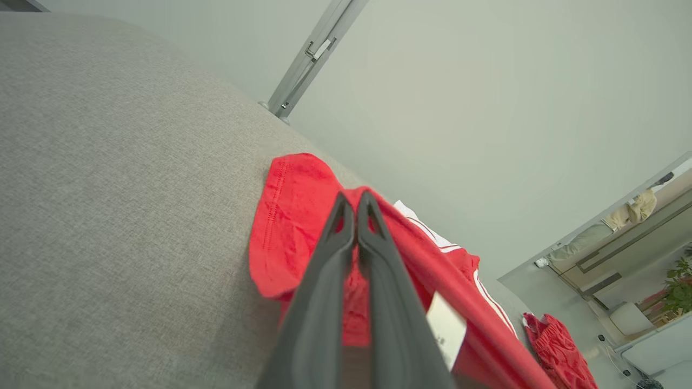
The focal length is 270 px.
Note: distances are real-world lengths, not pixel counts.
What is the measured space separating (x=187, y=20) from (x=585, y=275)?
3884 millimetres

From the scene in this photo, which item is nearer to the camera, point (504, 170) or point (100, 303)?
point (100, 303)

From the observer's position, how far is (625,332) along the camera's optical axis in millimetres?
2703

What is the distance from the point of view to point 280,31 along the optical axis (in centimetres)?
63.8

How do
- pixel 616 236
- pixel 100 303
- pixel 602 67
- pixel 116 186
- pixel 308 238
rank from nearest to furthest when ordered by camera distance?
1. pixel 100 303
2. pixel 116 186
3. pixel 308 238
4. pixel 602 67
5. pixel 616 236

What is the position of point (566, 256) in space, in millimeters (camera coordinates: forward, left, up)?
(2673, -2297, -732)

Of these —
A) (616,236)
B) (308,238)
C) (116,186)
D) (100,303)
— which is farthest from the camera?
(616,236)

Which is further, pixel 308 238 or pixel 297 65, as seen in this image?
pixel 297 65

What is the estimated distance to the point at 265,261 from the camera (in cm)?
21.2

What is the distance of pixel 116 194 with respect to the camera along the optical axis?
0.594ft

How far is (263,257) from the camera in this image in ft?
0.704

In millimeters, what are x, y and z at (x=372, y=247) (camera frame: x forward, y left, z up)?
(76, -7, -18)

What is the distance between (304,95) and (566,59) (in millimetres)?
661

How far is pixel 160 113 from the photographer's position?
0.857ft

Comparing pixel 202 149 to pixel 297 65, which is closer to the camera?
pixel 202 149

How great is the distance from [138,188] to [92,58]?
18.5 centimetres

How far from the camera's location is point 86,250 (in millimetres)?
151

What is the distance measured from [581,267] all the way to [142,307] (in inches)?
147.05

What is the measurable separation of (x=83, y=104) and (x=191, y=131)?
85 mm

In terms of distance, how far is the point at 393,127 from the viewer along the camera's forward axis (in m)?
0.739

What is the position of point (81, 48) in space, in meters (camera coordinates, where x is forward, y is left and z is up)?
(0.260, 0.279, 0.146)

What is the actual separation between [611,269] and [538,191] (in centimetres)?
305.2

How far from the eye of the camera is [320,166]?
317 millimetres
